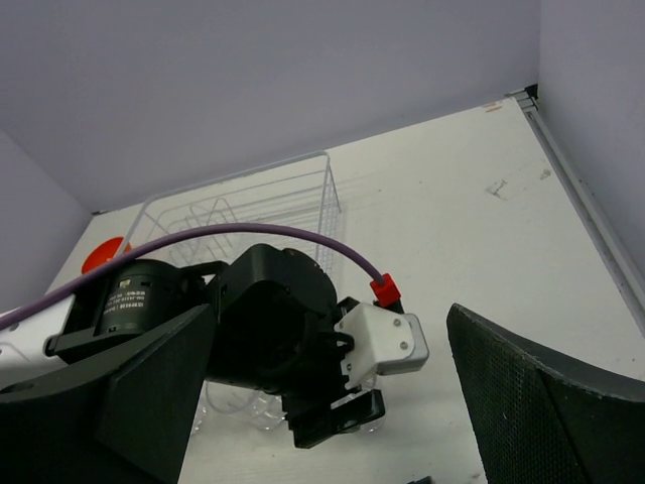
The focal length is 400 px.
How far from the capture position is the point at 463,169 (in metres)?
0.702

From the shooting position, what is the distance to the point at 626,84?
0.472 meters

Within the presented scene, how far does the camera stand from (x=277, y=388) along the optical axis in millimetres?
317

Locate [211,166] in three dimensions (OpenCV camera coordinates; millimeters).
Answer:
(-301, -205, 996)

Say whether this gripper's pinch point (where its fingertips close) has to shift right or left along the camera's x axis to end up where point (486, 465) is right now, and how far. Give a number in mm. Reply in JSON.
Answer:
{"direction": "right", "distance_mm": 46}

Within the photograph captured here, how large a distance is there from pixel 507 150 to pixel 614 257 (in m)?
0.263

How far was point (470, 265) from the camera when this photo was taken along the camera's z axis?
0.568 m

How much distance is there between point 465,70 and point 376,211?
35.6 cm

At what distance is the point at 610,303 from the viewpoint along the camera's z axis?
467 mm

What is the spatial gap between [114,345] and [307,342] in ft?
0.400

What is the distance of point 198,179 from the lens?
1029 mm

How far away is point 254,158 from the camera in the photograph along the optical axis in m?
0.973

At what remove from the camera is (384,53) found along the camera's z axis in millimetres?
775

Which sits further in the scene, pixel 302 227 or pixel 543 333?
pixel 302 227

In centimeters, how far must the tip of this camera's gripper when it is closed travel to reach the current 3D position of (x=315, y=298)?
13.2

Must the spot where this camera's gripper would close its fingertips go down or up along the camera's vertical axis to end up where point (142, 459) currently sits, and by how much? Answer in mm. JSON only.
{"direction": "down", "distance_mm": 31}

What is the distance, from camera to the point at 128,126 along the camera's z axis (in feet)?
3.026

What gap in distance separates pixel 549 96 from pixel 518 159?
0.182 metres

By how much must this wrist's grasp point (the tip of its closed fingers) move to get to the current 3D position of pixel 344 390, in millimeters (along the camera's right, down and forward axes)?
(13, 99, 175)

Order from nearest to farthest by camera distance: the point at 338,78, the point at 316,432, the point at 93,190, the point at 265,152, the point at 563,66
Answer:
the point at 316,432
the point at 563,66
the point at 338,78
the point at 265,152
the point at 93,190

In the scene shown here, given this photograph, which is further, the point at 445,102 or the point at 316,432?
the point at 445,102

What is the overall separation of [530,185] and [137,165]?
0.902 meters

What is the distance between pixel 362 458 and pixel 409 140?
60.1 cm

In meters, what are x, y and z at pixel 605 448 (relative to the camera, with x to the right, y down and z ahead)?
(0.044, 0.032, 0.063)

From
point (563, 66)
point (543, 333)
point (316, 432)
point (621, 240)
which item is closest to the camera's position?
point (316, 432)

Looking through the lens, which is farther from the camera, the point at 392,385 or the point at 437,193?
the point at 437,193

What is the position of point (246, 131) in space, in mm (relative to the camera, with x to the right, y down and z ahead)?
(-195, -270, 918)
